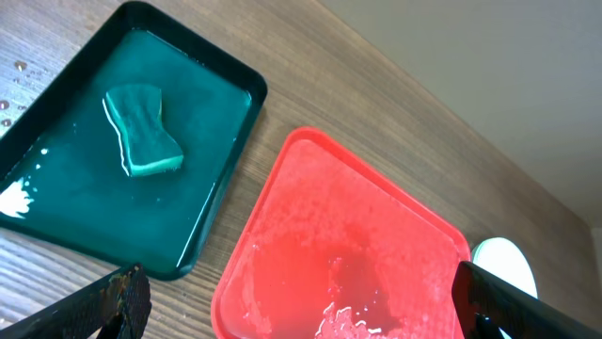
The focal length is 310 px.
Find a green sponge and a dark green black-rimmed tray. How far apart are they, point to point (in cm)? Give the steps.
Green sponge: at (141, 132), depth ≈ 31.1 cm
Dark green black-rimmed tray: at (76, 207), depth ≈ 28.9 cm
Gap in the image plane ≈ 9.0 cm
Depth gap = 31.1 - 28.9 = 2.2 cm
Total distance = √(gap in the image plane² + depth gap²) = √(9.0² + 2.2²) = 9.3 cm
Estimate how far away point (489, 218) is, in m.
0.640
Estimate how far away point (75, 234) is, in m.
0.283
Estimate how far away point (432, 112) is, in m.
0.646
